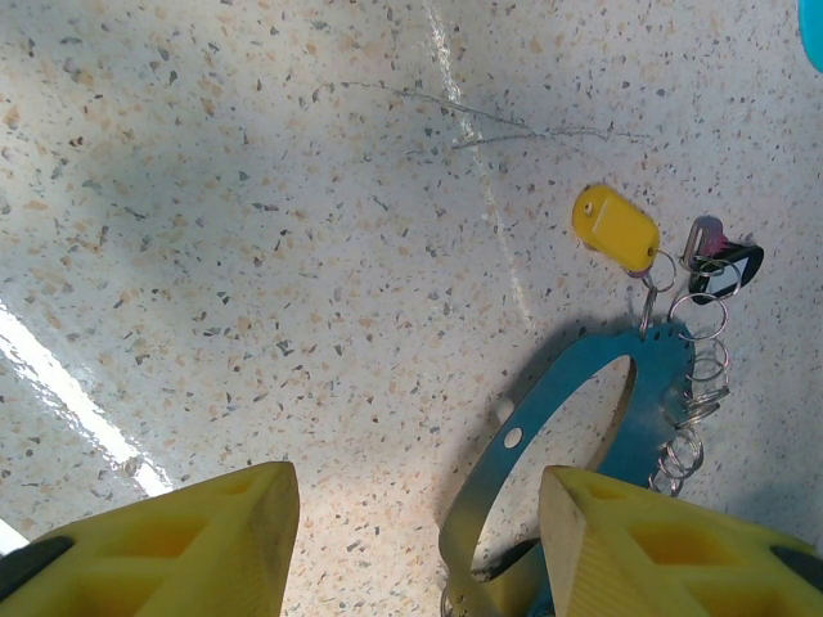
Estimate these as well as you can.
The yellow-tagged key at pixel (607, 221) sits 139mm from the gripper's fingertips.
